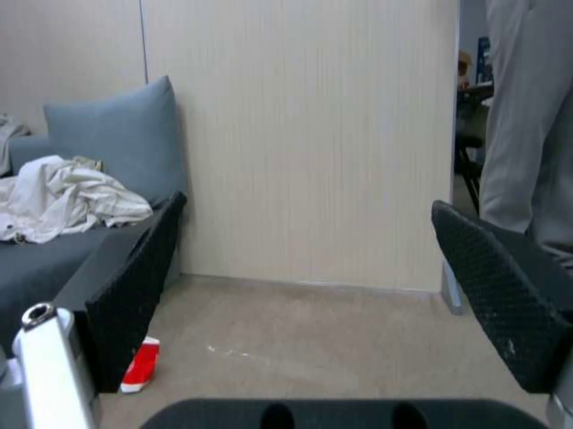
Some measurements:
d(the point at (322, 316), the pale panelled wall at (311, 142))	49.9 cm.
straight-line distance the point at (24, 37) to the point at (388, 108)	172.1 cm.
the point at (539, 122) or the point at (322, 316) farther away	The point at (322, 316).
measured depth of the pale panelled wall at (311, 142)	115.3 cm.
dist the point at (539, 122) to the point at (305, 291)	85.9 cm.
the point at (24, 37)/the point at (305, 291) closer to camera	The point at (305, 291).
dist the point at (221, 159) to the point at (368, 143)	61.2 cm.
